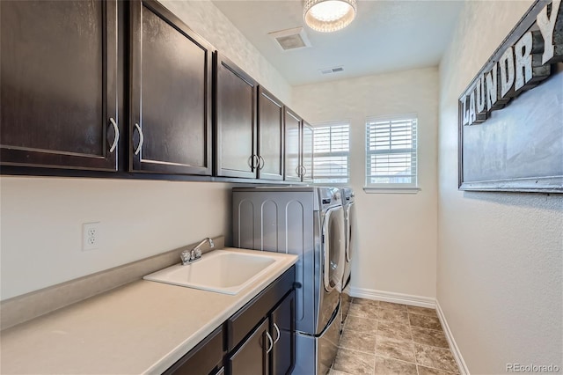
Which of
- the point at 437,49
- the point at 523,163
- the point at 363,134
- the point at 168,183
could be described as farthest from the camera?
the point at 363,134

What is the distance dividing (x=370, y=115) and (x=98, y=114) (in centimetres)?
306

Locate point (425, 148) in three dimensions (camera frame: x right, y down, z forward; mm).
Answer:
(1707, -464, 3008)

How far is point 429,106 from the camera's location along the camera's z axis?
299cm

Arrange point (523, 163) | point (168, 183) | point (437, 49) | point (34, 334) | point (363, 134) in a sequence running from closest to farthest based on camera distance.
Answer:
point (34, 334)
point (523, 163)
point (168, 183)
point (437, 49)
point (363, 134)

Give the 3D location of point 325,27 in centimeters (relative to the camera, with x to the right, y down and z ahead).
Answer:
(33, -121, 192)

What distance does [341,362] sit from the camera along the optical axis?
209 centimetres

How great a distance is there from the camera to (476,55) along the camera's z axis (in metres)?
1.70

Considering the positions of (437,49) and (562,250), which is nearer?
(562,250)

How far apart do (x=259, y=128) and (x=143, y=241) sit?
1.04 m

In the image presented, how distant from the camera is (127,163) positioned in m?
0.91

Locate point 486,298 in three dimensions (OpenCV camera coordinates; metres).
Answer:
(1.19, 0.65, 1.47)

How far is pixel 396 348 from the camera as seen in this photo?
2.25m

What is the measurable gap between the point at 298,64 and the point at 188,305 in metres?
2.74

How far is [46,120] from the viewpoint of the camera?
2.27 ft

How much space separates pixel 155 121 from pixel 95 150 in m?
0.27

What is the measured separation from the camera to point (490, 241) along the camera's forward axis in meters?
1.42

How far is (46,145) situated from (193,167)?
1.90 ft

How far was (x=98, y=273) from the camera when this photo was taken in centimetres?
117

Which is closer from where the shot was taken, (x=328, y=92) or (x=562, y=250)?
(x=562, y=250)

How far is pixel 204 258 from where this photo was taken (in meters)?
1.72

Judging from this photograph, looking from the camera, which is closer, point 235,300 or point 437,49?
point 235,300

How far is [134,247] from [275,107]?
1436 millimetres
